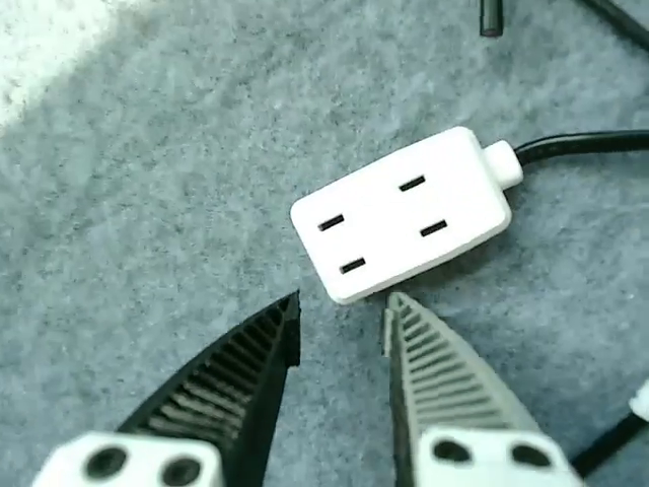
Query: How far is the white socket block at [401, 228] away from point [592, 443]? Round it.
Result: 9 cm
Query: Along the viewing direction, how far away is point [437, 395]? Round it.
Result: 9 cm
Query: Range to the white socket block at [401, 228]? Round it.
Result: 11 cm
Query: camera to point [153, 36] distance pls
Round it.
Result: 13 cm
